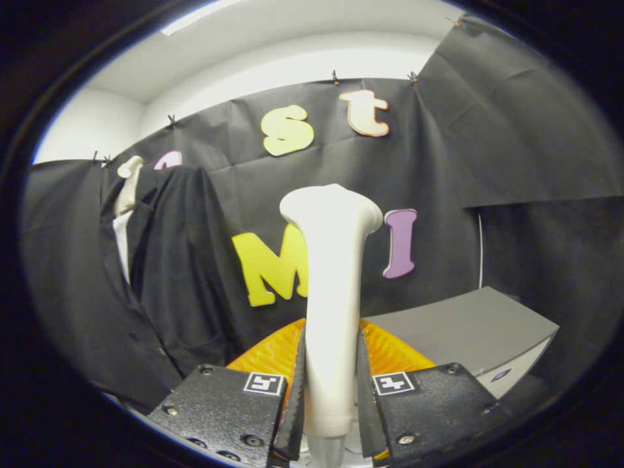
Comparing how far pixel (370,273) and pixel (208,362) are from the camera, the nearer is pixel (208,362).
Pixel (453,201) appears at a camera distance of 620 millimeters.
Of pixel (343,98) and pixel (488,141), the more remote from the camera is pixel (343,98).
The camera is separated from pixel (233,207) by 711 millimeters.
